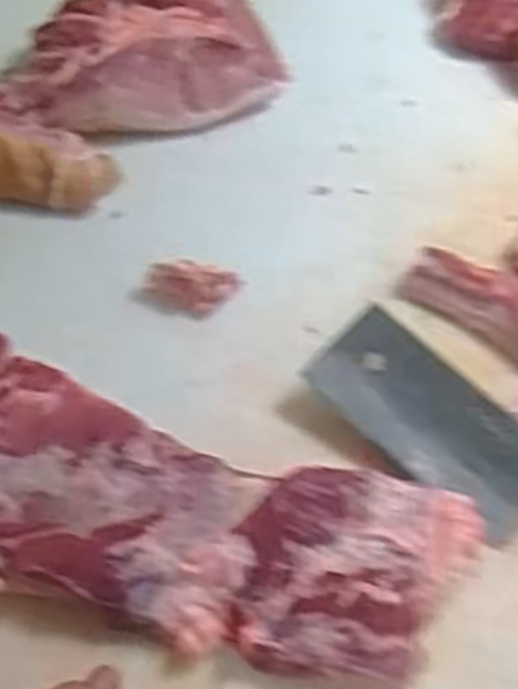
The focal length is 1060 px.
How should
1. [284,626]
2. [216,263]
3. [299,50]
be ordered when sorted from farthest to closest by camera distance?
[299,50], [216,263], [284,626]

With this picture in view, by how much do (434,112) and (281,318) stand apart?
0.40m

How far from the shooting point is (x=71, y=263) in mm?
1090

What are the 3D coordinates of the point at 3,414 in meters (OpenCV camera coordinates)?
(-0.219, 0.060, 0.898)

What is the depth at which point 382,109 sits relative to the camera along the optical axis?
1313 mm

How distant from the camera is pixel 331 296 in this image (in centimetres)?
108.8

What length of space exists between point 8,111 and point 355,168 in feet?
1.32

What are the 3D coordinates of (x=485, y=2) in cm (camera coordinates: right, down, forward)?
(28.7, -43.6, 137.4)

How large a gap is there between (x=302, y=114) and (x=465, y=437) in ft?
1.72

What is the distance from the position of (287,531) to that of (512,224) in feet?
1.68

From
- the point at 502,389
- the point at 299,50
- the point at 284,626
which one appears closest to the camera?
the point at 284,626

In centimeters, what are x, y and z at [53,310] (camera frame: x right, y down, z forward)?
(-20.5, -3.4, 104.9)

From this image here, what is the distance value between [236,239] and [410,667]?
0.51m

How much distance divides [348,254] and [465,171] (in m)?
0.21

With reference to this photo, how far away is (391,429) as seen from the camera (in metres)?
0.96

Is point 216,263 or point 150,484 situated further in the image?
point 216,263

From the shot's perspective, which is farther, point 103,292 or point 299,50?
point 299,50

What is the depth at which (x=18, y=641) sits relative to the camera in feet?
2.71

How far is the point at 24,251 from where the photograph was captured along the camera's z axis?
1096 mm

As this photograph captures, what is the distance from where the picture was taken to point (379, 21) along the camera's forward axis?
4.799 ft

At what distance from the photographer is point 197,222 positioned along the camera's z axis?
1.15 meters

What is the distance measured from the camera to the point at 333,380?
3.173ft
